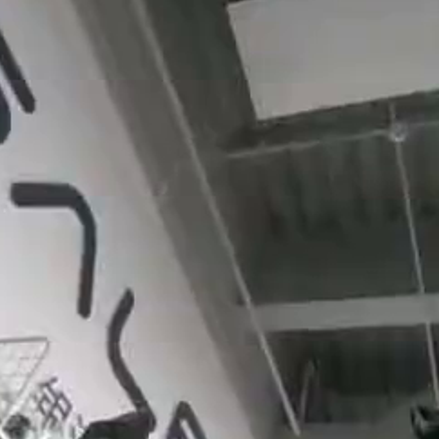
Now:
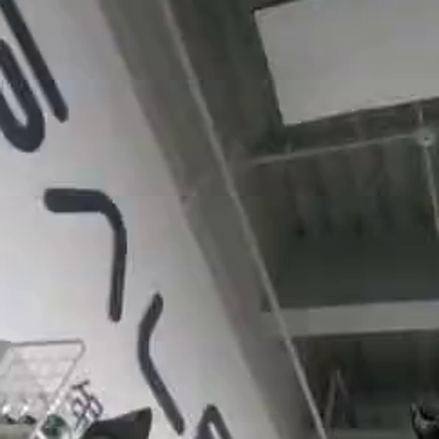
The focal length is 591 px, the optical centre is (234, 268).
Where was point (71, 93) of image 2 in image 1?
[38, 83]
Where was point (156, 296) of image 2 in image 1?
[127, 292]
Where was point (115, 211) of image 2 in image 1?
[84, 205]
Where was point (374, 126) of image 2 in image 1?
[348, 122]
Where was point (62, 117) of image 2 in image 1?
[29, 108]
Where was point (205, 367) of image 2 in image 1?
[177, 363]
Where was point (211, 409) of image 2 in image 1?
[183, 405]
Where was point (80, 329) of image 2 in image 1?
[45, 325]
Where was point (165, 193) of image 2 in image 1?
[137, 187]
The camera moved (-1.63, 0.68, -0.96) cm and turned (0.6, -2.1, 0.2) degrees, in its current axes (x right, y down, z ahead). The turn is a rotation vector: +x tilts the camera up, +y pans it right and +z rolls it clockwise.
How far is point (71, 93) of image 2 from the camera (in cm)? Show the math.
Match in image 1: (38, 83)
Lens distortion: small
Corrected for the turn = (38, 83) rotated by (-0.6, 2.1, -0.2) degrees = (62, 92)
Parallax in x = 62 − 71 = -9 px, too small to triangulate
Depth by eye ≈ 130.5 cm
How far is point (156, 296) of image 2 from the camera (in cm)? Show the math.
Match in image 1: (127, 292)
Lens distortion: small
Corrected for the turn = (127, 292) rotated by (-0.6, 2.1, -0.2) degrees = (149, 298)
Parallax in x = 149 − 156 = -7 px, too small to triangulate
Depth by eye ≈ 159.4 cm
